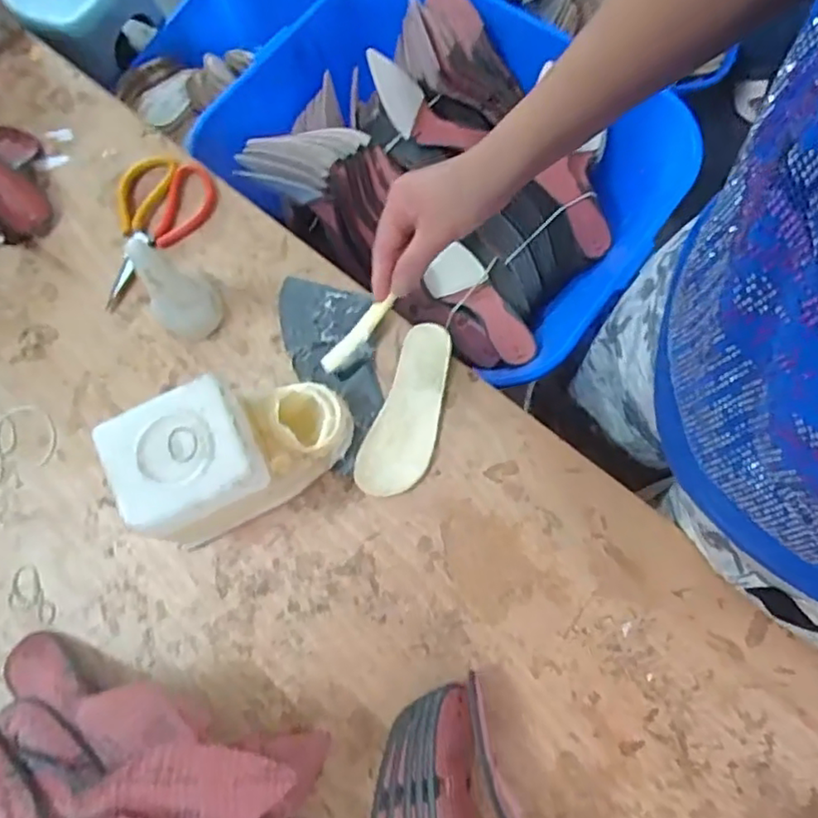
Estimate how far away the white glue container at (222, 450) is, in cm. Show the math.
Endpoints: (119, 515), (346, 403)
Actual size: about 23.3 cm
Size in pixels = sqrt((346 - 119)^2 + (515 - 403)^2) = 253 px
Focal length: about 620 px
Distance from the camera = focal length * actual size / size in pixels = 620 * 23.3 / 253 = 57.1 cm
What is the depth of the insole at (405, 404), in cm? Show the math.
Endpoints: (445, 329), (375, 497)
Actual size: about 18.4 cm
Size in pixels = sqrt((445 - 375)^2 + (497 - 329)^2) = 182 px
Distance from the camera = focal length * actual size / size in pixels = 620 * 18.4 / 182 = 62.7 cm
